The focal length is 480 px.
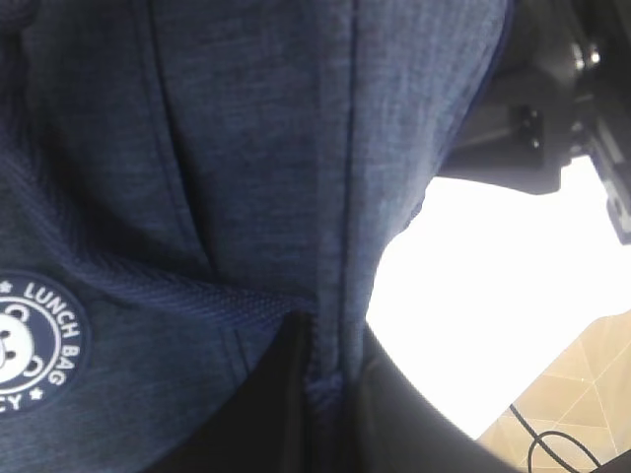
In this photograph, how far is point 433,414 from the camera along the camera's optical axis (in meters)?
0.08

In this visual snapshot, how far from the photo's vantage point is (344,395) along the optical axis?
0.08 m

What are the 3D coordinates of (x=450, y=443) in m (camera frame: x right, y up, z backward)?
(0.019, -0.031, -0.068)

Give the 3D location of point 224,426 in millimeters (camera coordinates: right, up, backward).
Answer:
(-14, -30, -72)

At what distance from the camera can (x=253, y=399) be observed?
0.08 m

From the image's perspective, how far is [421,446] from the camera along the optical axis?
0.219 feet

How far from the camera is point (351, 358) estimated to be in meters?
0.09

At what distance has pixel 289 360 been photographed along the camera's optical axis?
0.09 m

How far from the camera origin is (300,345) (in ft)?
0.32

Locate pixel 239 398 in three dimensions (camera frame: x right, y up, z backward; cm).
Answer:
(-1.3, -2.9, -8.0)

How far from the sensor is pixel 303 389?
0.273 ft

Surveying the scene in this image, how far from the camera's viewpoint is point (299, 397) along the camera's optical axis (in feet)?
0.26
